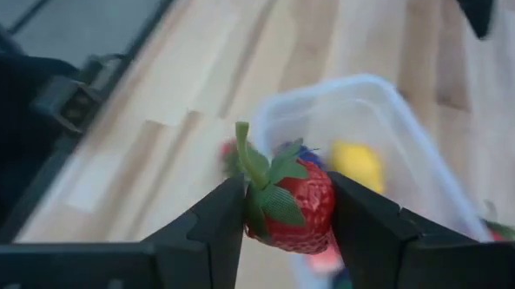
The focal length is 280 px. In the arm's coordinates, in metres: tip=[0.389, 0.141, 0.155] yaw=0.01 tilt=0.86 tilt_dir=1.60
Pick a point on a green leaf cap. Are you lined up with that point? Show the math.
Green leaf cap: at (262, 172)
Going straight down, the gripper lands at: (286, 182)
Offset right in the image ≈ -0.010 m
Offset up in the image ≈ -0.001 m
Image right, in the arm's axes = (cos(yaw), sin(yaw)) = (cos(0.01), sin(0.01)) = (1.000, 0.010)
Image up, in the arm's axes = (-sin(yaw), cos(yaw)) = (-0.010, 1.000)
Move = offset right * image right + offset up * image up = -0.010 * (1.000, 0.010) + (-0.001) * (-0.010, 1.000) = (-0.010, -0.001) m
New position = tip + move = (0.389, 0.141) + (-0.010, -0.001) = (0.379, 0.140) m
Length of the move = sqrt((-0.010)^2 + (-0.001)^2) = 0.010 m
Lined up (within 0.02 m)? 0.010 < 0.02, so yes
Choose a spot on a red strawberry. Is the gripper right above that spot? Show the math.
Red strawberry: at (294, 204)
Going straight down, the gripper lands at: (286, 182)
Offset right in the image ≈ 0.001 m
Offset up in the image ≈ -0.013 m
Image right, in the arm's axes = (cos(yaw), sin(yaw)) = (cos(0.01), sin(0.01)) = (1.000, 0.010)
Image up, in the arm's axes = (-sin(yaw), cos(yaw)) = (-0.010, 1.000)
Move = offset right * image right + offset up * image up = 0.001 * (1.000, 0.010) + (-0.013) * (-0.010, 1.000) = (0.001, -0.013) m
New position = tip + move = (0.389, 0.141) + (0.001, -0.013) = (0.390, 0.128) m
Length of the move = sqrt(0.001^2 + (-0.013)^2) = 0.013 m
Lined up (within 0.02 m)? 0.013 < 0.02, so yes
